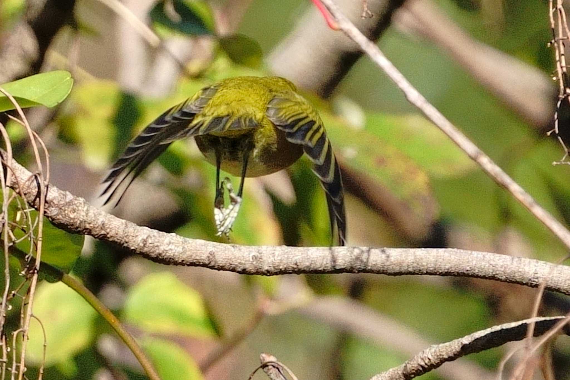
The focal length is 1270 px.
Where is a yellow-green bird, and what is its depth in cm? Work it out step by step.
Position in the image: (240, 141)
Opposite edges: (135, 138), (329, 143)
Size in pixels = √((329 − 135)² + (143 − 138)²) = 194 px
Physical size ≈ 8.2 cm
Distance from the camera = focal length × physical size / size in pixels = 1270 × 8.2 / 194 = 53.7 cm
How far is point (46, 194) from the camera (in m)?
0.40
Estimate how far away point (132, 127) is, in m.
0.61
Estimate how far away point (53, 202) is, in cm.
40.5
